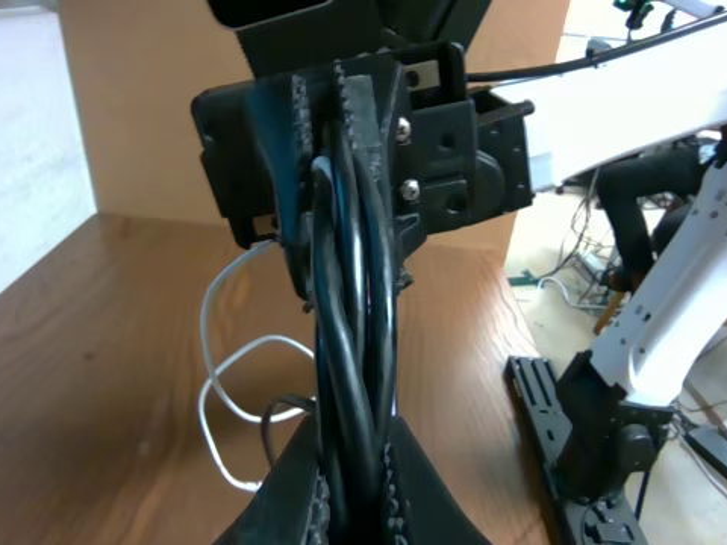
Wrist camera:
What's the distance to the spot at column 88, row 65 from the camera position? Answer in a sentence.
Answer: From the viewpoint of this photo, the spot at column 88, row 65 is 81.9 cm away.
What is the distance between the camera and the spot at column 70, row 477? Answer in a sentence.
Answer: The camera sees the spot at column 70, row 477 at a depth of 47.4 cm.
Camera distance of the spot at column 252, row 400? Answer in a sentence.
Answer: The spot at column 252, row 400 is at a depth of 58.8 cm.
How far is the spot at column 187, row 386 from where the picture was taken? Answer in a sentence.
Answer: The distance between the lens and the spot at column 187, row 386 is 59.6 cm.
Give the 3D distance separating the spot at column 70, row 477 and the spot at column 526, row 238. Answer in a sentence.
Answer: distance from the spot at column 70, row 477 to the spot at column 526, row 238 is roughly 309.0 cm
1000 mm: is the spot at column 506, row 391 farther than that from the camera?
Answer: nope
